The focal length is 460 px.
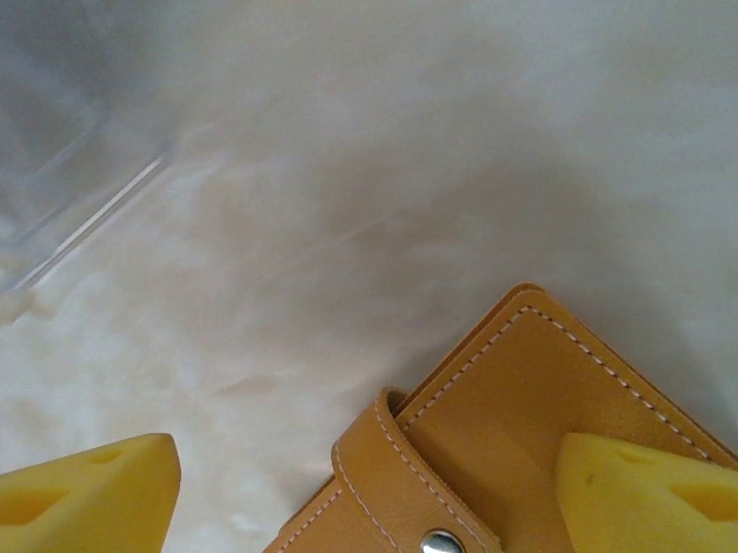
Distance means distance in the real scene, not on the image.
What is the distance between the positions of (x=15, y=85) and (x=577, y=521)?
21.6 cm

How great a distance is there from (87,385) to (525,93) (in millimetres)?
173

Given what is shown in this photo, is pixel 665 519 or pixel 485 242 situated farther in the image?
pixel 485 242

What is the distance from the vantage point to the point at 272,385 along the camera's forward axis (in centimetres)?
13.6

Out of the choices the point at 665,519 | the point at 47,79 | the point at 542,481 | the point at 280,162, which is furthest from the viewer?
the point at 47,79

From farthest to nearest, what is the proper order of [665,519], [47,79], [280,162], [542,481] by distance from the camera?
[47,79] > [280,162] > [542,481] > [665,519]

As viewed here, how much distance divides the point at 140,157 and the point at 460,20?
0.104 metres

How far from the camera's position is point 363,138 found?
0.118 m

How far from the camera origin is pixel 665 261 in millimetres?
95

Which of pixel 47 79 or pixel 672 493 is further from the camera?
pixel 47 79

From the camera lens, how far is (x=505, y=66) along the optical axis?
103 millimetres

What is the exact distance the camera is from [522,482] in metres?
0.091

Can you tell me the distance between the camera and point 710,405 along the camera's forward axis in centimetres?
9.5

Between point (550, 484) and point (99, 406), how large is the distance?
0.155 metres

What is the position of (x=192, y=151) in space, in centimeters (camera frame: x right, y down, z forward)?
(-5.3, -3.8, 13.9)

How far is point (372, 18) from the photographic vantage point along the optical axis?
0.113 m

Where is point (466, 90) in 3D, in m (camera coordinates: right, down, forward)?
(0.022, -0.043, 0.107)

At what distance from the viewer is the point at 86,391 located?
0.169m

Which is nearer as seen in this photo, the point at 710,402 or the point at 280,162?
the point at 710,402

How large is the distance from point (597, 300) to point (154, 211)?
0.425 ft

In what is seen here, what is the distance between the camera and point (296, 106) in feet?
0.406

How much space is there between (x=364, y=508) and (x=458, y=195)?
7.3 cm

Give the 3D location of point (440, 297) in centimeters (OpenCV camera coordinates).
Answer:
(1.8, 0.5, 11.4)
